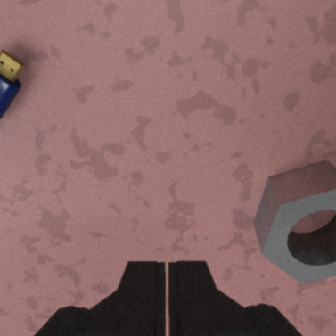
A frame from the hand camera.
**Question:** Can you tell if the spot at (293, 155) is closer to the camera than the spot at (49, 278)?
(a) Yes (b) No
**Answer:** a

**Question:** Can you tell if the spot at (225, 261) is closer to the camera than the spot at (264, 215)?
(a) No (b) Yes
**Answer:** a

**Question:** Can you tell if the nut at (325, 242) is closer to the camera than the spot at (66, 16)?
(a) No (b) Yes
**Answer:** a

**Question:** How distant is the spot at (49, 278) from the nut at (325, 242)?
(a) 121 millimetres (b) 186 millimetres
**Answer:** a

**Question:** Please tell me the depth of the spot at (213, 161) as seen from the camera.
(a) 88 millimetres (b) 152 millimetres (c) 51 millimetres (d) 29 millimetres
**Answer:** b

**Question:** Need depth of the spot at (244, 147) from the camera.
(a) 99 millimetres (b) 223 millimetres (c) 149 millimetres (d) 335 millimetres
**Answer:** c

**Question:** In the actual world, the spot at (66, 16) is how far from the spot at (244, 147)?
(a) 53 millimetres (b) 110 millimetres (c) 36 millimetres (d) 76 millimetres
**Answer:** d

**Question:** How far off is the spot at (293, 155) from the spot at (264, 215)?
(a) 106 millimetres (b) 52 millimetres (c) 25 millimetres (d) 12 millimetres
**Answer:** c

